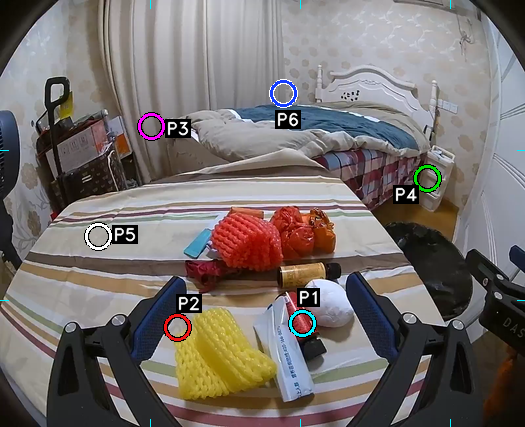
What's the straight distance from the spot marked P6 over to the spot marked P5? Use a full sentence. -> Measured in 3D, the distance from the spot marked P6 to the spot marked P5 is 2.669m.
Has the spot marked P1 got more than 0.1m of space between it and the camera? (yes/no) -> yes
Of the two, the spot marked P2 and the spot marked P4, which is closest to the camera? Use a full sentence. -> Of the spot marked P2 and the spot marked P4, the lower depth value goes to the spot marked P2.
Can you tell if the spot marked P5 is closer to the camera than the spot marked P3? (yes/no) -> yes
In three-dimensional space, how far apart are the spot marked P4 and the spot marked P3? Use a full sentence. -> Going straight from the spot marked P4 to the spot marked P3 covers 2.617m.
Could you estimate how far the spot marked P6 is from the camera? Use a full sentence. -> The distance between the lens and the spot marked P6 is 2.259m.
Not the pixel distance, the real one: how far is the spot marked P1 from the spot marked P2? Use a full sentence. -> Taking depth into account, the spot marked P1 and the spot marked P2 are 0.124m apart.
